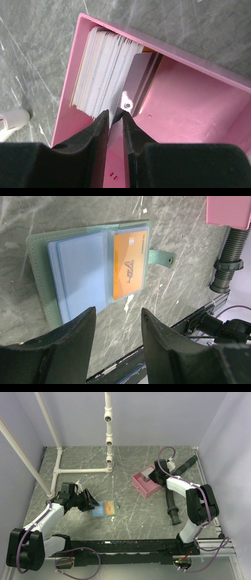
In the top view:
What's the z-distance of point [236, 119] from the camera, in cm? 15.5
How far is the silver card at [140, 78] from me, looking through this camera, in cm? 16.0
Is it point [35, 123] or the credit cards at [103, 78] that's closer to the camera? credit cards at [103, 78]
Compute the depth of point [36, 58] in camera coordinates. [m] 0.296
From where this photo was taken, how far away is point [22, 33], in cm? 30.3
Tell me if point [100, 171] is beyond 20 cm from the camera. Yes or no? No.
